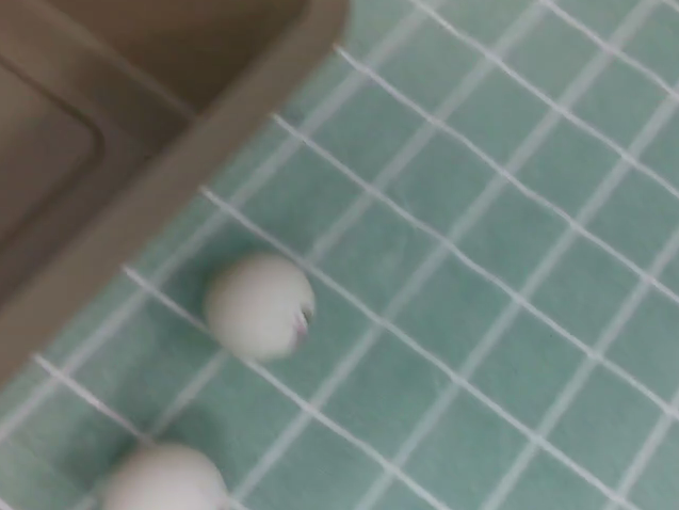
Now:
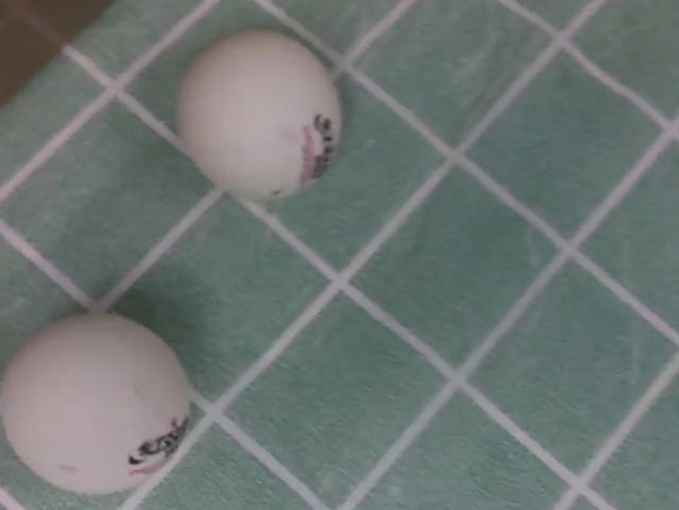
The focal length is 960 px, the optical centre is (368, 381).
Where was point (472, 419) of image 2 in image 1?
[404, 494]
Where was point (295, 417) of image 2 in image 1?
[287, 503]
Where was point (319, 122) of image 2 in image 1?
[304, 311]
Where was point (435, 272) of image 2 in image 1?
[372, 400]
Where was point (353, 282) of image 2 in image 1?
[320, 409]
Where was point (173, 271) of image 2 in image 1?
[197, 409]
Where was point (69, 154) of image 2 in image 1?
[115, 329]
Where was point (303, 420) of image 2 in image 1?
[292, 505]
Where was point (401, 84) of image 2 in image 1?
[338, 273]
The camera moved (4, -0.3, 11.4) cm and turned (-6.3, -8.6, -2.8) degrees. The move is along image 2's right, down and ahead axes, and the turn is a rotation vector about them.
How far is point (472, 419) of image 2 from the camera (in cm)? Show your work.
Match in image 1: (404, 494)
Lens distortion: small
With the camera's turn undone = (404, 494) rotated by (6.3, 8.6, 2.8) degrees = (546, 394)
Shift in x = 546 - 472 = 74 px
Pixels from centre = 546 - 368 = 178 px
Depth = (focal length · move right - pixels from centre · move ahead) / shift = (960 · 4 - 178 · 11.4) / 74 = (3840 - 2029.2) / 74 = 1810.8 / 74 = 24.5 cm
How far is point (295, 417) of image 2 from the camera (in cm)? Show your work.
Match in image 1: (287, 503)
Lens distortion: small
With the camera's turn undone = (287, 503) rotated by (6.3, 8.6, 2.8) degrees = (428, 396)
Shift in x = 428 - 295 = 133 px
Pixels from centre = 428 - 368 = 60 px
Depth = (focal length · move right - pixels from centre · move ahead) / shift = (960 · 4 - 60 · 11.4) / 133 = (3840 - 684) / 133 = 3156 / 133 = 23.7 cm
